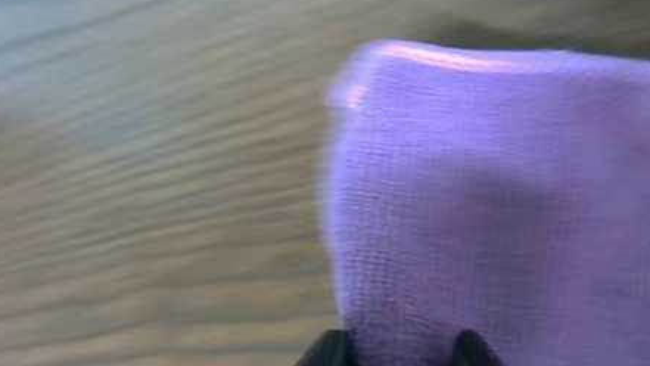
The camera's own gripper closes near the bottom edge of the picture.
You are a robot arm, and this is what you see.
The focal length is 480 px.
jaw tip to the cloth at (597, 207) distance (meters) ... 0.062
